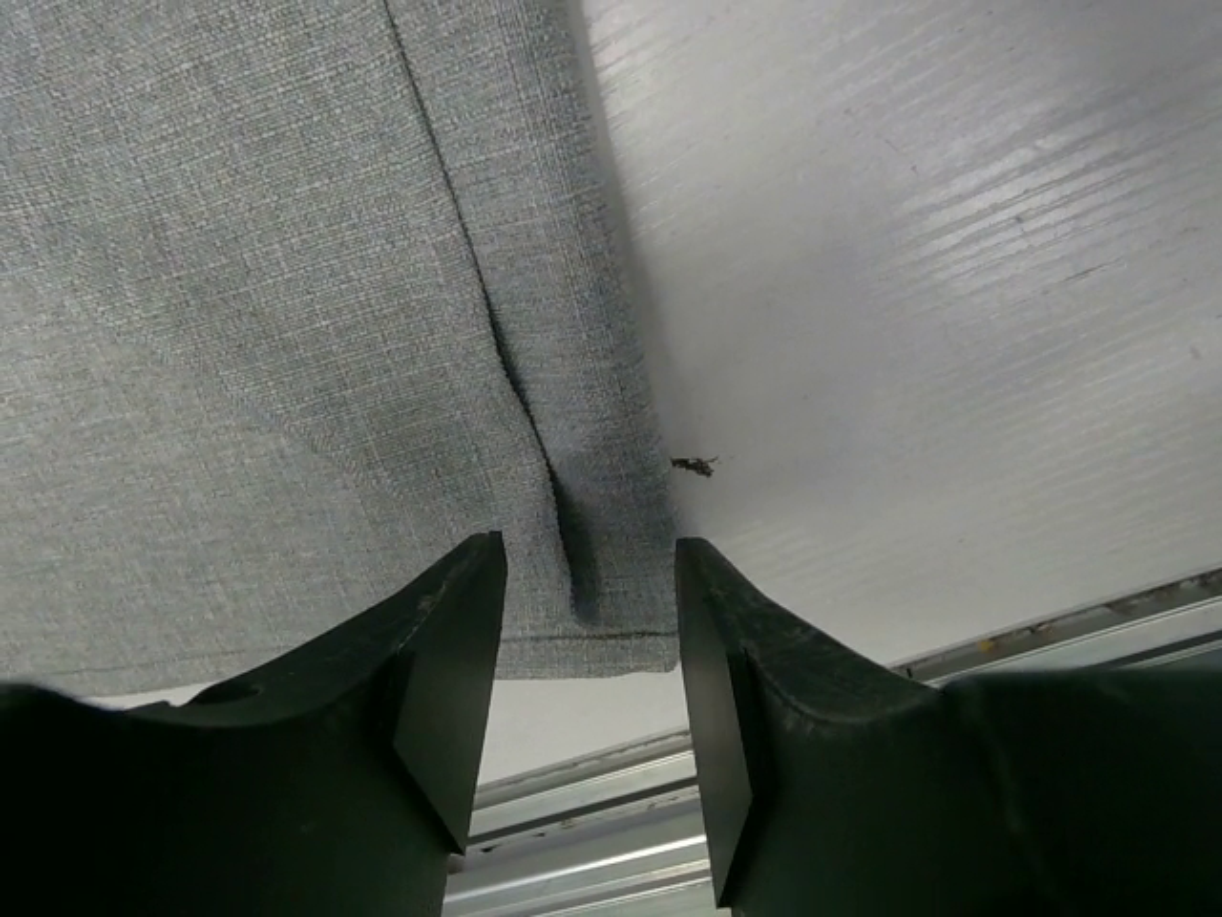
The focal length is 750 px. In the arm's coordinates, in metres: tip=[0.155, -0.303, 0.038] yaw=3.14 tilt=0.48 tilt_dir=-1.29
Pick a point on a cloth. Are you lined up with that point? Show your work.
Cloth: pixel (319, 335)
Going straight down, the gripper lands at: (605, 499)
Offset right in the picture ≈ -0.063 m
Offset up in the picture ≈ 0.037 m
Picture right, in the arm's axes = (cos(yaw), sin(yaw)) = (cos(3.14), sin(3.14)) = (-1.000, 0.002)
Picture up, in the arm's axes = (-sin(yaw), cos(yaw)) = (-0.002, -1.000)
Move = offset right · picture right + offset up · picture up = -0.063 · (-1.000, 0.002) + 0.037 · (-0.002, -1.000) = (0.063, -0.037) m
Goal = tip + move = (0.155, -0.303) + (0.063, -0.037) = (0.218, -0.340) m
Length of the move = √(0.063² + (-0.037)²) = 0.073 m
Lined up (within 0.02 m)? 0.073 ≥ 0.02, so no
